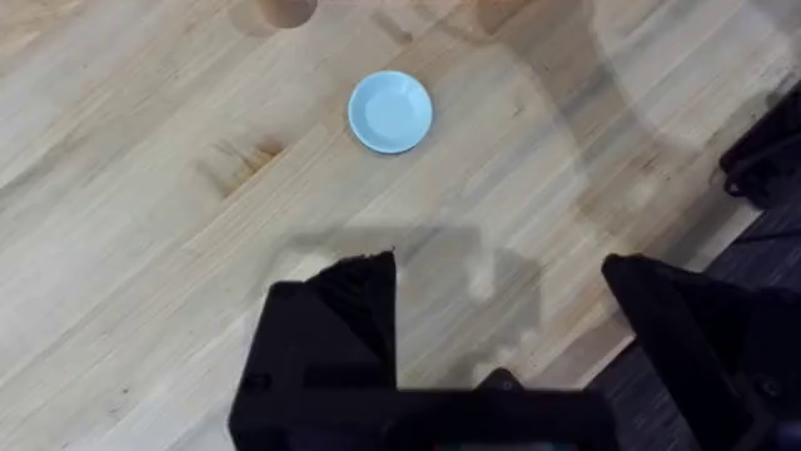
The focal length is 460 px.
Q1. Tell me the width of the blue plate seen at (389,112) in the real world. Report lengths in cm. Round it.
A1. 8 cm

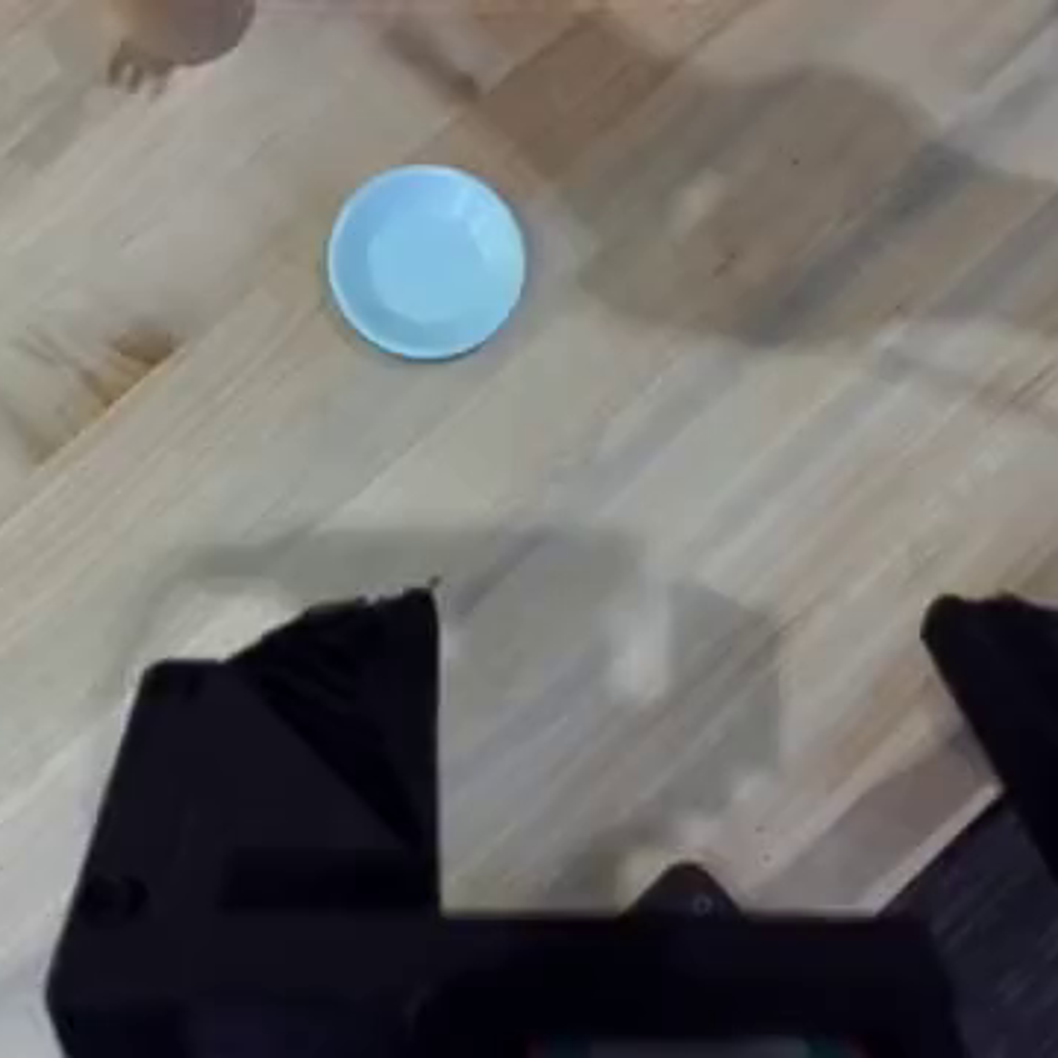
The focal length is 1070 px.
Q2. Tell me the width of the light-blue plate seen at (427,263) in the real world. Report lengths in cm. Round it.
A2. 8 cm

